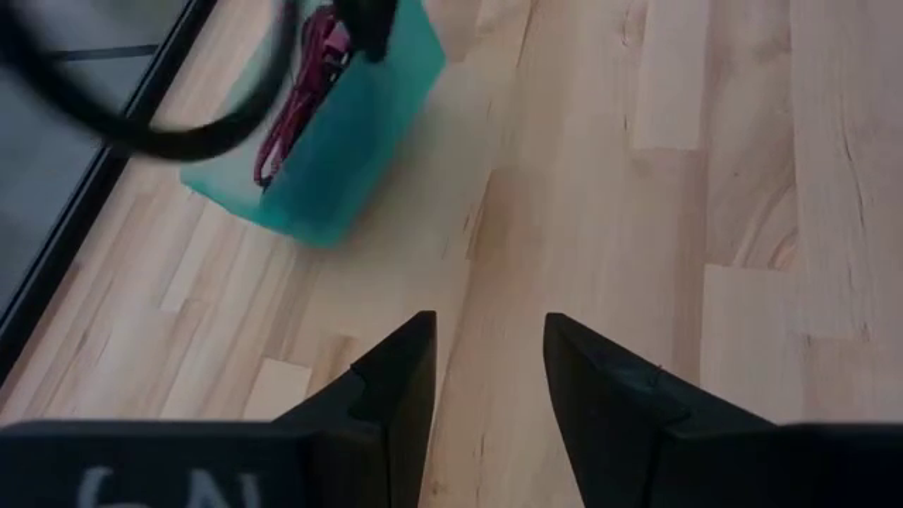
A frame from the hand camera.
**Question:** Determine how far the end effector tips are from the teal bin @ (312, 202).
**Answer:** Estimated at 224 mm.

